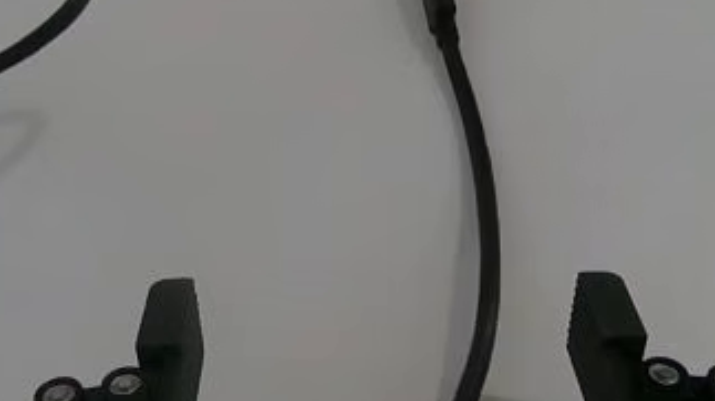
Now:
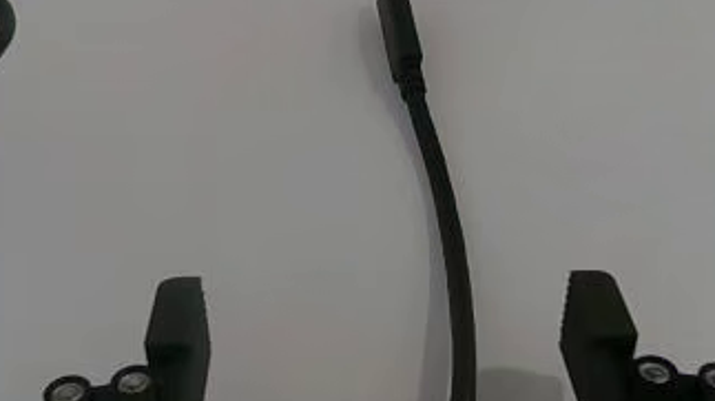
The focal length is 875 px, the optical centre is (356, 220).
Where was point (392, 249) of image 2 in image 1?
[429, 181]
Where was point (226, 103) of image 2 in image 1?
[278, 56]
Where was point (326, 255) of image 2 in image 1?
[369, 188]
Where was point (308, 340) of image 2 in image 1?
[354, 260]
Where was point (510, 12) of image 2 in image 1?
out of view
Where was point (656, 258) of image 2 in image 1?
[670, 186]
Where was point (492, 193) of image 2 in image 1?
[520, 132]
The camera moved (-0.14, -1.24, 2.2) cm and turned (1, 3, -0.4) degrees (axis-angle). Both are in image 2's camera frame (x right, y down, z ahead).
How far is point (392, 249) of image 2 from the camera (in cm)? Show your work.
Same point in image 1: (429, 181)
Lens distortion: small
Without the rotation = (429, 181) rotated by (-1, -3, 0.4) degrees = (383, 197)
Disparity in y = 197 - 249 = -52 px
Pixels from centre = 197 - 220 = -23 px
Depth = (focal length * move down - pixels from centre * move ahead) / disparity = (875 * (-1.24) - (-23) * 2.2) / (-52) = (-1085 - (-50.6)) / (-52) = -1034.4 / (-52) = 19.9 cm
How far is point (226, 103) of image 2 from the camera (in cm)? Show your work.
Same point in image 1: (278, 56)
Lens distortion: small
Without the rotation = (278, 56) rotated by (-1, -3, 0.4) degrees = (233, 70)
Disparity in y = 70 - 103 = -33 px
Pixels from centre = 70 - 220 = -150 px
Depth = (focal length * move down - pixels from centre * move ahead) / disparity = (875 * (-1.24) - (-150) * 2.2) / (-33) = (-1085 - (-330)) / (-33) = -755 / (-33) = 22.9 cm
